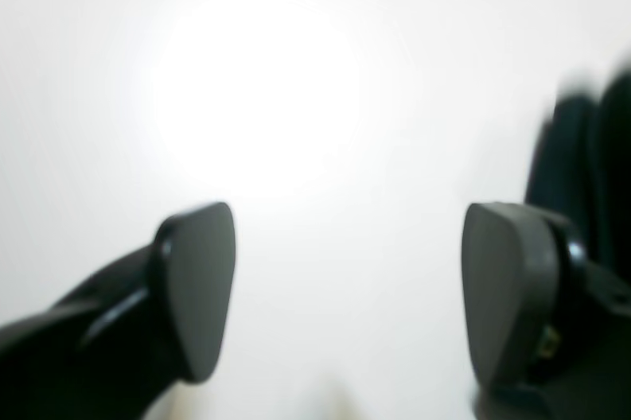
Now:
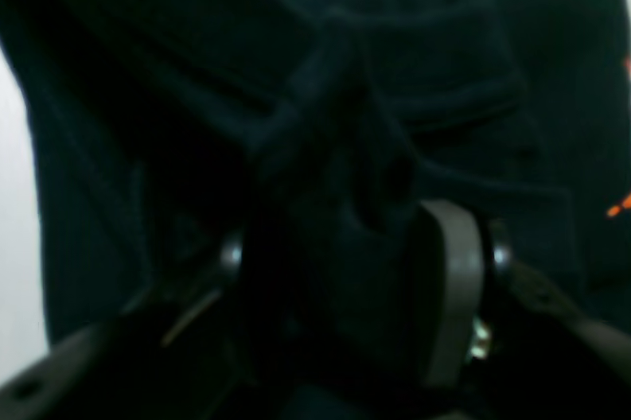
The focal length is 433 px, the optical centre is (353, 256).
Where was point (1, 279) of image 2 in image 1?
[339, 302]
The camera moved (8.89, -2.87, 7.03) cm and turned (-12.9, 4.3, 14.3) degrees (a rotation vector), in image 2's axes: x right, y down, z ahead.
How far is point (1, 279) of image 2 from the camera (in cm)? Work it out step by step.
Match in image 1: (339, 302)
Lens distortion: small
Without the rotation = (339, 302) rotated by (12.9, -4.3, -14.3) degrees = (306, 211)
Disparity in x = 306 - 1 = 305 px
Pixels from centre = 306 - 353 = -47 px
Depth = (focal length · move right - pixels from centre · move ahead) / disparity = (433 · 8.89 - (-47) · 7.03) / 305 = (3849.37 - (-330.41)) / 305 = 4179.78 / 305 = 13.7 cm
